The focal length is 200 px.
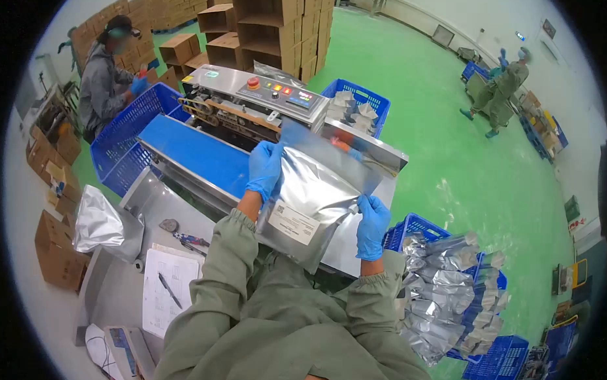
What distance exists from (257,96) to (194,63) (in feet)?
5.27

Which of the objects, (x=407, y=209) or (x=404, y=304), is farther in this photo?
(x=407, y=209)

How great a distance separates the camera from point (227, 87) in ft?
1.81

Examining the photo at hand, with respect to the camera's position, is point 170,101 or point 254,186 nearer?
point 254,186

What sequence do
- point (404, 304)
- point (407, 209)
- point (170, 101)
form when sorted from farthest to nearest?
1. point (407, 209)
2. point (170, 101)
3. point (404, 304)

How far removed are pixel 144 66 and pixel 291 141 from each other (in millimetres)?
1320

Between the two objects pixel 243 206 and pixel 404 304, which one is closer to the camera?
pixel 243 206

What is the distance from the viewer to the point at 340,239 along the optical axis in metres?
0.65

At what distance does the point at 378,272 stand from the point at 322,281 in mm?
679

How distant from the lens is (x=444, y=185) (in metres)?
1.29

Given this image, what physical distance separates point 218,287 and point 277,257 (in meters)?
0.42

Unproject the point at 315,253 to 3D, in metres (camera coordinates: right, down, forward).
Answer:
(0.026, 0.138, 0.425)

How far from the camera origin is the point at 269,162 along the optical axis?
1.279 ft

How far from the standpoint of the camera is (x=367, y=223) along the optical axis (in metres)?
0.37

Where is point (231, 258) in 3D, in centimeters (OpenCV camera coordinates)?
(-13.3, 12.5, 33.6)

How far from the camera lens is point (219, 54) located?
1.20 metres

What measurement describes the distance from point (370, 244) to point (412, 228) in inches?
25.35

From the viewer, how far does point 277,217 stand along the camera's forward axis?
0.41m

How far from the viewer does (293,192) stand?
15.85 inches

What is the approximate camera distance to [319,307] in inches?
19.63

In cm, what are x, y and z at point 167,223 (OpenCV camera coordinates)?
(-47.6, 11.5, 58.0)

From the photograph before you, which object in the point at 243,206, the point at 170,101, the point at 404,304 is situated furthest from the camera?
the point at 170,101

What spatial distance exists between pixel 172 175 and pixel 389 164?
2.928 feet
